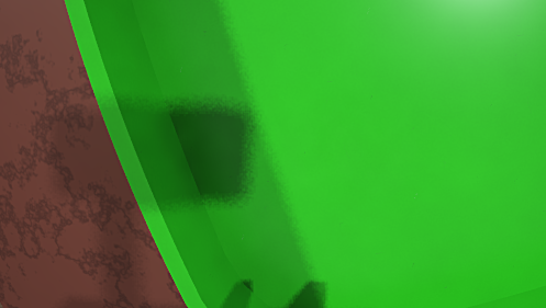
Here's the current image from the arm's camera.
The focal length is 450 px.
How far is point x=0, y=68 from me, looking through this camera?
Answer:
about 187 mm
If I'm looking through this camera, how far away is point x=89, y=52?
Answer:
about 136 mm
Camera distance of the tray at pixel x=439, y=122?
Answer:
about 158 mm
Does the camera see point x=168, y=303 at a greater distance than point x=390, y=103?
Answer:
yep
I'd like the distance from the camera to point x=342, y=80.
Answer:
about 160 mm
